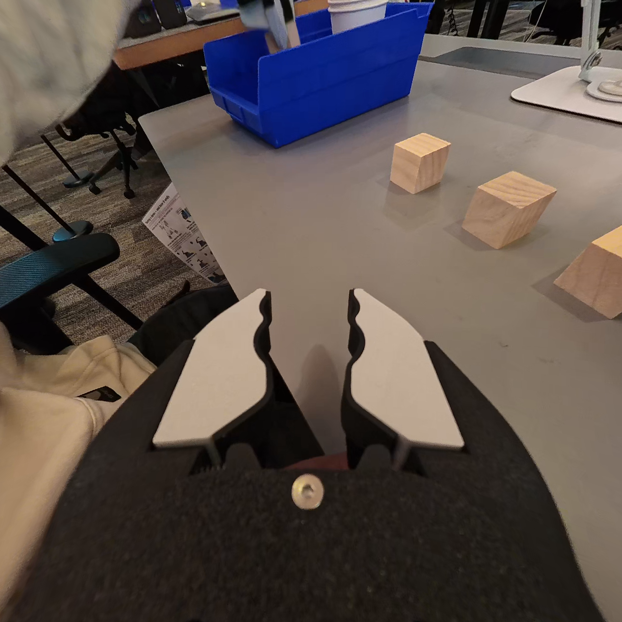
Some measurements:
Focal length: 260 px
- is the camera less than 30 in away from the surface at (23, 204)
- No
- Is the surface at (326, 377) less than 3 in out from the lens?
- No
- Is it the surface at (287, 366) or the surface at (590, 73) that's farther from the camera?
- The surface at (590, 73)
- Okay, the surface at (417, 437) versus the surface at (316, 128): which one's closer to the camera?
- The surface at (417, 437)
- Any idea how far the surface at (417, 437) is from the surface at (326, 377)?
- 4.5 in
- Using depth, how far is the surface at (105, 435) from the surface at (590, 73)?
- 26.4 in
